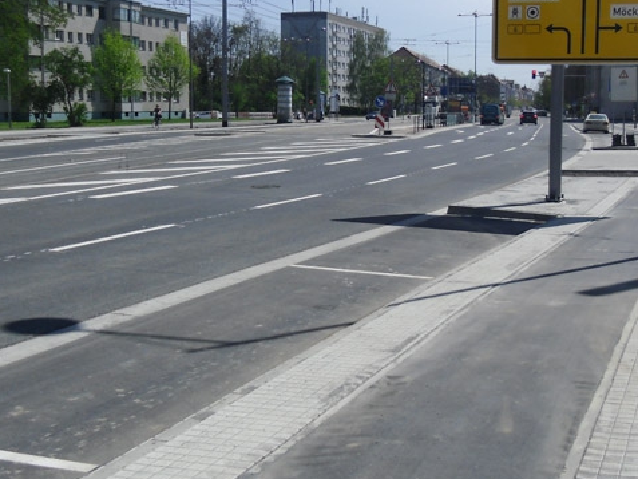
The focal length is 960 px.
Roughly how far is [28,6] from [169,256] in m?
61.4

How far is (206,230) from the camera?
577 inches

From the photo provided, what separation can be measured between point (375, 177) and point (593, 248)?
38.9 feet

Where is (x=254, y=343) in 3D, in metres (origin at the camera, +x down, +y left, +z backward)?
(0.86, 0.53, -8.14)

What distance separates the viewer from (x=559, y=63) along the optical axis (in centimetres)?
1683

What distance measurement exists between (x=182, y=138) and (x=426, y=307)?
3820 centimetres

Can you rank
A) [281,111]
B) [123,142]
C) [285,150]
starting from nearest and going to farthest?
[285,150] → [123,142] → [281,111]

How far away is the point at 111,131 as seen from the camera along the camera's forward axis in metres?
58.0

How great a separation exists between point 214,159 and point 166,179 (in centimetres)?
771

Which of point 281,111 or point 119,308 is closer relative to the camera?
point 119,308

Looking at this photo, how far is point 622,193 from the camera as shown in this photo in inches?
847

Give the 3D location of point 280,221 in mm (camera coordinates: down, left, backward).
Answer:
(-302, 622, -15869)

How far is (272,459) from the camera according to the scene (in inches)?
211

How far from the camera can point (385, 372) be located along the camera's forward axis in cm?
707

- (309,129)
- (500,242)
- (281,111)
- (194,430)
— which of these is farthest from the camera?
(281,111)

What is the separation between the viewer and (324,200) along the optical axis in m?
19.2

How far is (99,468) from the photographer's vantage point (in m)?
5.28

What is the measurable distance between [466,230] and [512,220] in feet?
5.26

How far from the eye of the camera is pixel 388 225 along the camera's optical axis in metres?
15.7

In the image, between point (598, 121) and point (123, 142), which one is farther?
point (598, 121)

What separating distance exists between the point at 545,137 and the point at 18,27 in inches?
1468

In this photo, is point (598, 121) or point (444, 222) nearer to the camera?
point (444, 222)

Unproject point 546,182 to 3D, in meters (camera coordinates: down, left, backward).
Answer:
(-1.46, -5.85, -24.41)
